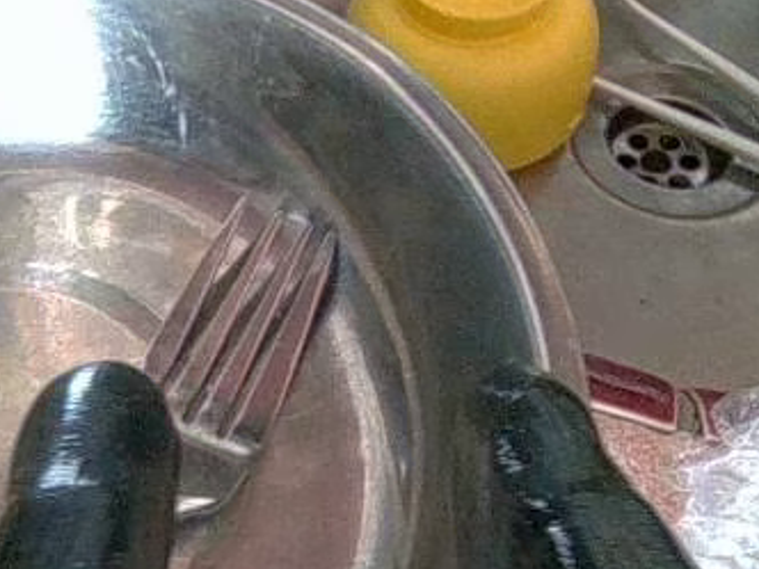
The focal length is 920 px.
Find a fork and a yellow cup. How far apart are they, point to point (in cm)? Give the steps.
Fork: at (225, 353), depth ≈ 15.2 cm
Yellow cup: at (478, 3), depth ≈ 34.4 cm
Difference in the image plane ≈ 16.7 cm
Depth difference = 34.4 − 15.2 = 19.2 cm
Distance = √(difference in the image plane² + depth difference²) = √(16.7² + 19.2²) = 25.4 cm
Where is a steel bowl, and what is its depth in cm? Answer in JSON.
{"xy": [58, 113], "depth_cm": 17.1}
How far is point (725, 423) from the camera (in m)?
0.127
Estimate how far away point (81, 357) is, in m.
0.160
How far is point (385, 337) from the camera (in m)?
0.149
